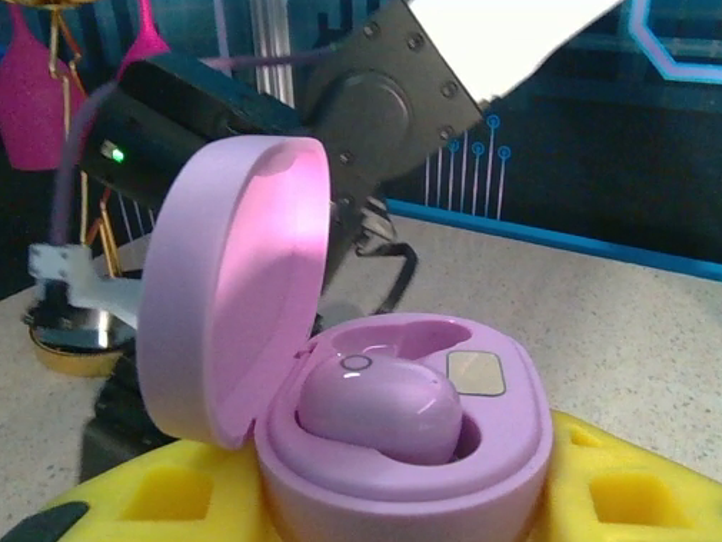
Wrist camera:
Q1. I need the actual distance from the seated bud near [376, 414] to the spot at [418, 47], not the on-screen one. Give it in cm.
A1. 17.3

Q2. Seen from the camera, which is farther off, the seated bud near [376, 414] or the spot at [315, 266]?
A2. spot at [315, 266]

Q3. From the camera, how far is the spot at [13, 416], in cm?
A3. 44.2

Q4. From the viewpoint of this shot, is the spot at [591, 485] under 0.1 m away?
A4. Yes

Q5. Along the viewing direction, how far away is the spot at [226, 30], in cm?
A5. 76.5

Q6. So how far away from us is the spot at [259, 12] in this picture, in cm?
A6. 78.4

